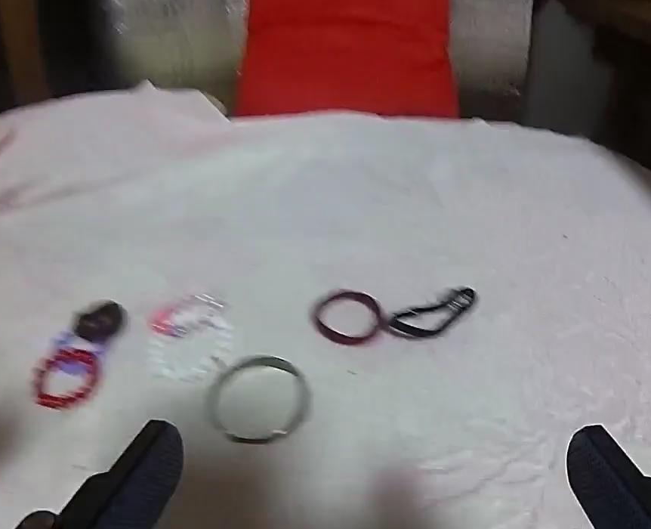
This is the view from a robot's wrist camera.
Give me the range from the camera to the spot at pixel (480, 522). That's 21.5 cm.
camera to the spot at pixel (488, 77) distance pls Close to 93.4 cm.
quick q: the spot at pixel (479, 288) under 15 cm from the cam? No.
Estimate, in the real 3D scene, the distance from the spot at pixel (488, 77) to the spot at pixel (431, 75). roughly 23.6 cm
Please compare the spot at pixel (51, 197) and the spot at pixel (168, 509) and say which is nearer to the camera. The spot at pixel (168, 509) is nearer.
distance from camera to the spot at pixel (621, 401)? I'd say 26.9 cm.
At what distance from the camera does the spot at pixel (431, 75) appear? The camera is 78.3 cm from the spot at pixel (431, 75).
